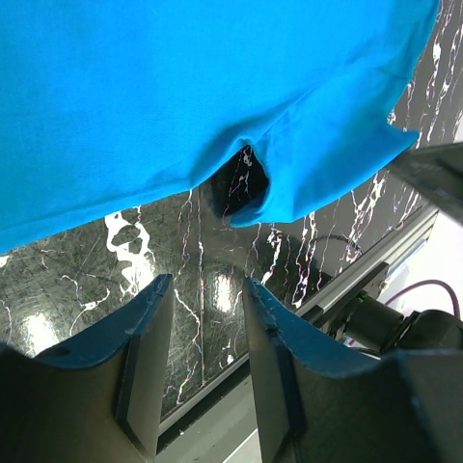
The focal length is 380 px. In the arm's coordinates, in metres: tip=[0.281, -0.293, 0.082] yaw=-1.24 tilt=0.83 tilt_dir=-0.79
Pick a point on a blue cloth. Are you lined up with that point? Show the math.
Blue cloth: at (55, 115)
Where the gripper would land if lowered vertically: (112, 221)
Offset right in the picture ≈ -0.021 m
Offset up in the picture ≈ 0.057 m
Picture right, in the arm's axes = (cos(yaw), sin(yaw)) = (cos(-1.24), sin(-1.24)) = (0.325, -0.946)
Picture up, in the arm's axes = (-sin(yaw), cos(yaw)) = (0.946, 0.325)
Move = offset right · picture right + offset up · picture up = -0.021 · (0.325, -0.946) + 0.057 · (0.946, 0.325) = (0.047, 0.038) m
Target = tip + move = (0.281, -0.293) + (0.047, 0.038) = (0.328, -0.255) m
Length of the move = √(0.047² + 0.038²) = 0.060 m
Lined up (within 0.02 m)? 0.060 ≥ 0.02, so no
